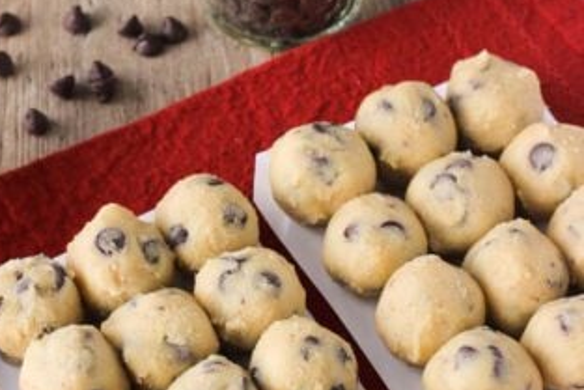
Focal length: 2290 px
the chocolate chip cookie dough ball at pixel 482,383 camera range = 71.5 centimetres.
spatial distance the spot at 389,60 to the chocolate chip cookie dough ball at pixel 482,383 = 18.8 centimetres.
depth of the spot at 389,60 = 86.5 centimetres.
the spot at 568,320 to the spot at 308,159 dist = 10.8 centimetres.
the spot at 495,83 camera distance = 79.1 centimetres.
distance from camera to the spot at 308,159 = 77.5 centimetres.
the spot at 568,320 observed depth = 72.7 centimetres.
